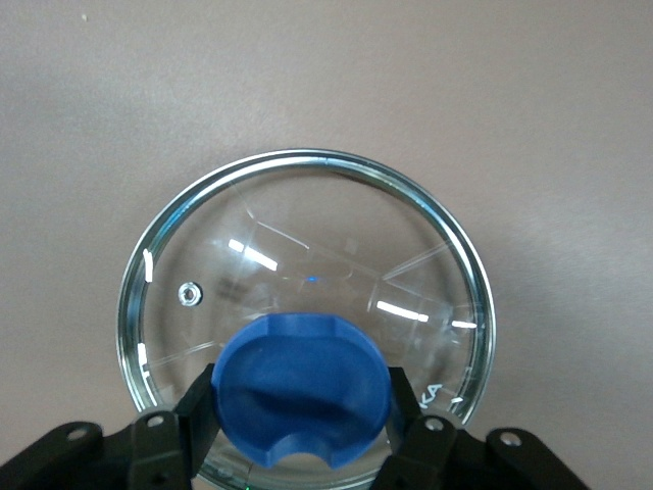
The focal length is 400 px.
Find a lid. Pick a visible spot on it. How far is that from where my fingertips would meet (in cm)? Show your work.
Where the fingertips would meet: pixel (304, 399), depth ≈ 16.4 cm
Lid: pixel (293, 230), depth ≈ 19.3 cm
Ahead = object depth - fingertip depth = 19.3 - 16.4 = 2.9 cm
Right of the fingertips ≈ -0.7 cm
Down from the fingertips ≈ -7.2 cm
Straight-line distance = √(ahead² + right² + down²) = √(2.9² + (-0.7)² + (-7.2)²) = 7.8 cm
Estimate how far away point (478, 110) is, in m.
0.186
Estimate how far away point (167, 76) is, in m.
0.186
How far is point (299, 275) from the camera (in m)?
0.196
